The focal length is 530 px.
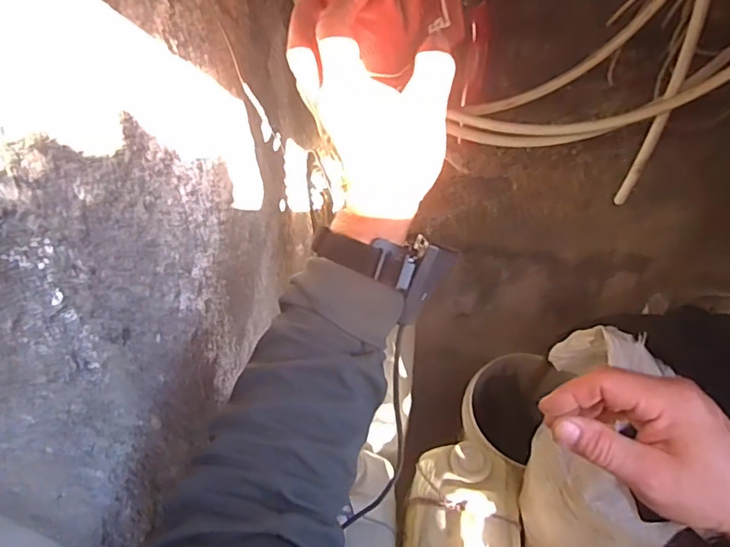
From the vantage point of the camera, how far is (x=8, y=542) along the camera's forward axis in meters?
0.241

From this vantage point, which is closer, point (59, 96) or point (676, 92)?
point (59, 96)

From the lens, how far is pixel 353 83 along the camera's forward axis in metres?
0.376

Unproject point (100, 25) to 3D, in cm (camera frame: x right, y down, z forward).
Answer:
(-15.7, -14.6, 31.7)

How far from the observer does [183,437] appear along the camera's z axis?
0.473 metres

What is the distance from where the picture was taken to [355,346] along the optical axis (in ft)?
1.196

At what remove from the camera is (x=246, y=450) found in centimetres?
32.5

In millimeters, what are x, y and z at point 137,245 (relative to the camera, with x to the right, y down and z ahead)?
(-159, -19, 366)

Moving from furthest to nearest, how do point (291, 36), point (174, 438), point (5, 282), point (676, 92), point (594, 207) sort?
point (594, 207)
point (676, 92)
point (174, 438)
point (291, 36)
point (5, 282)

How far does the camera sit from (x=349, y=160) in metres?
0.387

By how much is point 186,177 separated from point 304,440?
0.251 m

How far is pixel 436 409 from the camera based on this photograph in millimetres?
1614

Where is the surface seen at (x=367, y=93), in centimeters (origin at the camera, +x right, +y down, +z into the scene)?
(0.1, -12.6, 37.8)

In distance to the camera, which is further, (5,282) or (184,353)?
(184,353)

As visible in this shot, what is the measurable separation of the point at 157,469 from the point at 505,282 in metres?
1.158

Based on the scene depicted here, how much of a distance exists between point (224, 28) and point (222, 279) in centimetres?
25.3

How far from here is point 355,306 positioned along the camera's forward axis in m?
0.363

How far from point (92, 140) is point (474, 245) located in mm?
1133

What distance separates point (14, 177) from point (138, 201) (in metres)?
0.124

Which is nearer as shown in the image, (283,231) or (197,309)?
(197,309)

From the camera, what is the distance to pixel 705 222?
47.31 inches

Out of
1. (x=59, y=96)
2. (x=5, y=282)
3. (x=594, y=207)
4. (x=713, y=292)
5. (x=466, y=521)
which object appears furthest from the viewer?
(x=713, y=292)

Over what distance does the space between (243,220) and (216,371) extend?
18.7cm
